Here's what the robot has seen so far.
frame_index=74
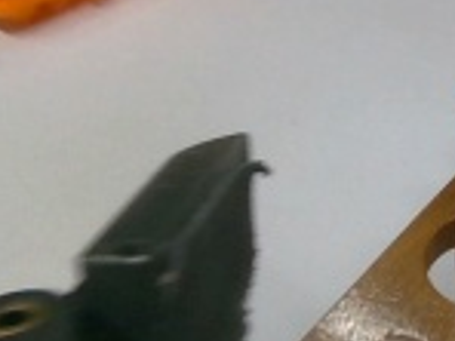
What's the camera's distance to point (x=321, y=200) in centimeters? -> 25.9cm
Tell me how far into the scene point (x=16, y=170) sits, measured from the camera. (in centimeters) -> 31.2cm
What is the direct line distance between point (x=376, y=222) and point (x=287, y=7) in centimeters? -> 17.3cm
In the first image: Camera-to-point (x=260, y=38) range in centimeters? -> 35.7cm
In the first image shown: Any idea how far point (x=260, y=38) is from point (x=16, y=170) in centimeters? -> 13.3cm
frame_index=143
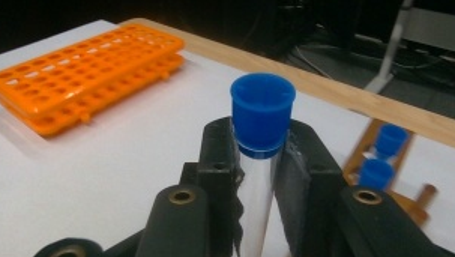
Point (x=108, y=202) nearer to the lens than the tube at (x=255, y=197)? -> nope
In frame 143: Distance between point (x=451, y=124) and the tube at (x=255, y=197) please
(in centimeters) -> 46.4cm
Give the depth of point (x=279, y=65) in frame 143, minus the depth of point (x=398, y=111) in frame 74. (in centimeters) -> 28.7cm
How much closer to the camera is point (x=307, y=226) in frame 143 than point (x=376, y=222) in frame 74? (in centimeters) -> 16.7cm
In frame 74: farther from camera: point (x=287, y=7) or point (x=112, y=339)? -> point (x=287, y=7)
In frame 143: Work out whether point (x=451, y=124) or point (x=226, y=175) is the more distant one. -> point (x=451, y=124)
